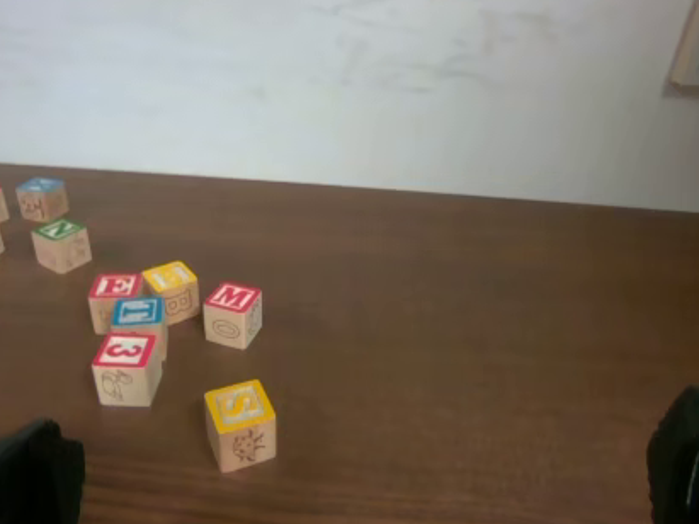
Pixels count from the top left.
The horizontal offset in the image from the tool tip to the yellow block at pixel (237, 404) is 5 cm left.
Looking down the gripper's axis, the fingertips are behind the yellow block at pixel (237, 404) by 16 cm.
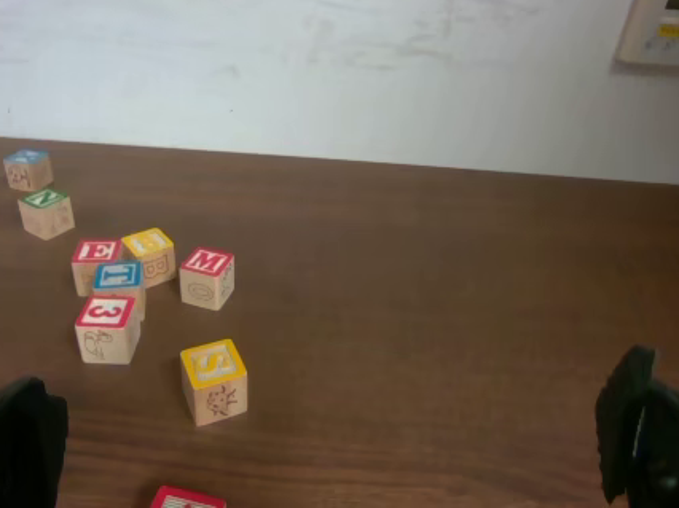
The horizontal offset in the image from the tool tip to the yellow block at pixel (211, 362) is 5 cm left.
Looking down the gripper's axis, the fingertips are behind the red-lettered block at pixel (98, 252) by 26 cm.
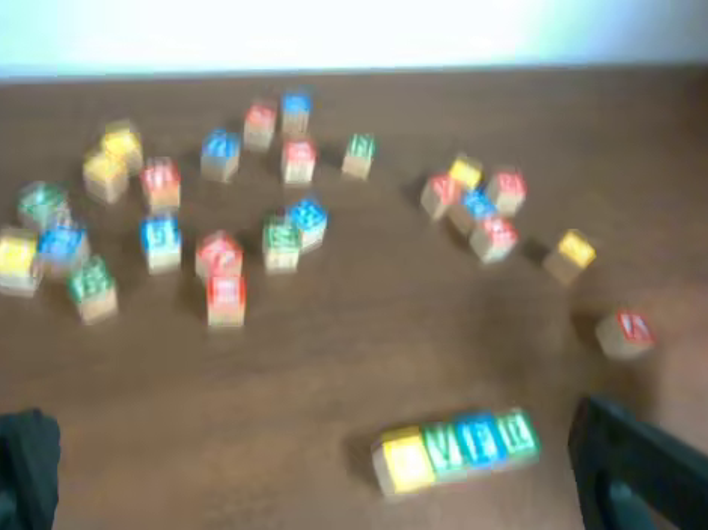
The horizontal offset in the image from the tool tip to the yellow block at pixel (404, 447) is 8 cm right.
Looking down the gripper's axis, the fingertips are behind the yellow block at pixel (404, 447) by 19 cm.
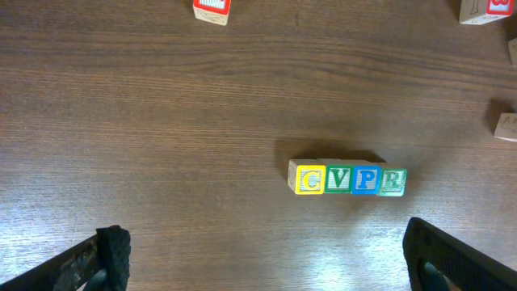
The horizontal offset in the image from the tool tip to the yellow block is 5 cm right.
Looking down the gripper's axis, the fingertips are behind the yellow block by 15 cm.
